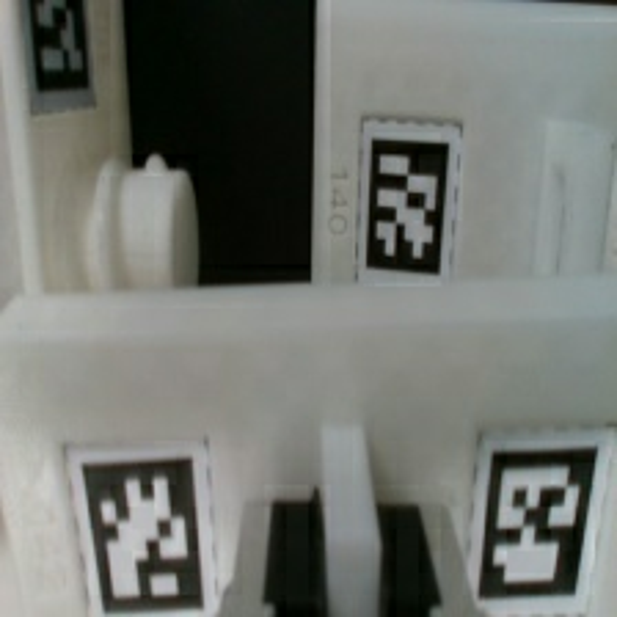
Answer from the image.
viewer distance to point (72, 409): 2.8 inches.
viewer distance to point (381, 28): 4.4 inches.
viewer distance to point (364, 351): 2.8 inches.
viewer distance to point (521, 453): 3.0 inches.
